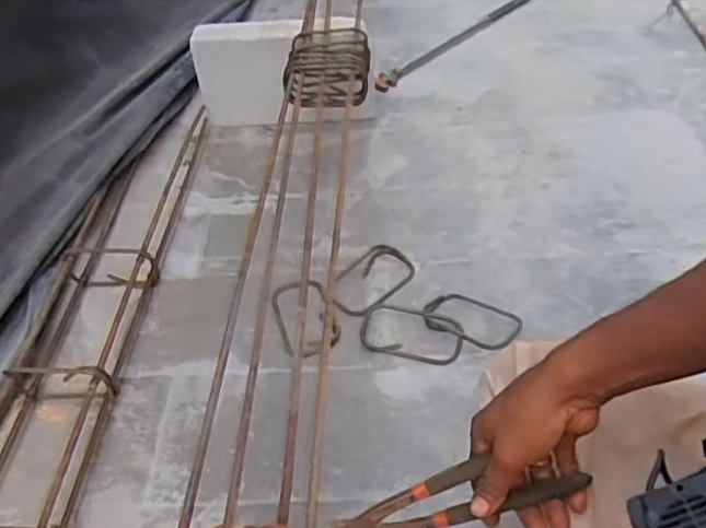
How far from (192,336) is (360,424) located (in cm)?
30.2

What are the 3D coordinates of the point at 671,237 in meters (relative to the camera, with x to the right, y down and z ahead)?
(0.516, -0.043, 1.103)

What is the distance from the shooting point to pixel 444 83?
58.11 inches

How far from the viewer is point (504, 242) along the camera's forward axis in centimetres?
112.1

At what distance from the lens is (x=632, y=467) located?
54.6 cm

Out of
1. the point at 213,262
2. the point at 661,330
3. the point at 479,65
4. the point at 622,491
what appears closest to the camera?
the point at 661,330

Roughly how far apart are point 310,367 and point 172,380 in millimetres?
196

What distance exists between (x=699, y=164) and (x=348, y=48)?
66.4 centimetres

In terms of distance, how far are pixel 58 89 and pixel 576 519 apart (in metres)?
1.248

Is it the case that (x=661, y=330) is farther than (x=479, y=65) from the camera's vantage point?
No

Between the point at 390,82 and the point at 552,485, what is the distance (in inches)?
42.72

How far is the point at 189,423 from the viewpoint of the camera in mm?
918

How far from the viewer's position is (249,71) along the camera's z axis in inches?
52.08

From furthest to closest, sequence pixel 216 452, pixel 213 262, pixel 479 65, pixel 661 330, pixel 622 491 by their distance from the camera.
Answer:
pixel 479 65 → pixel 213 262 → pixel 216 452 → pixel 622 491 → pixel 661 330

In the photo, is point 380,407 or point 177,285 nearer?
point 380,407

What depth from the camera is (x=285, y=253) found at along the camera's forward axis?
1145mm

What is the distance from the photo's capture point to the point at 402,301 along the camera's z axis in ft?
3.436

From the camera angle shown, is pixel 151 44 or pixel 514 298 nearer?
pixel 514 298

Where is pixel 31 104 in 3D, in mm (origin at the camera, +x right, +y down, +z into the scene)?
(-608, -302, 1288)

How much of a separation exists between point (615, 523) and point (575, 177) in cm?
79.7

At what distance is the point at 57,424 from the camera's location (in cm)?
93.4

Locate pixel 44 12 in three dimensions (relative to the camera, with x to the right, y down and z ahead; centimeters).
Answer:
(-60.0, -48.9, 132.4)

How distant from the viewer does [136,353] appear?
40.06 inches
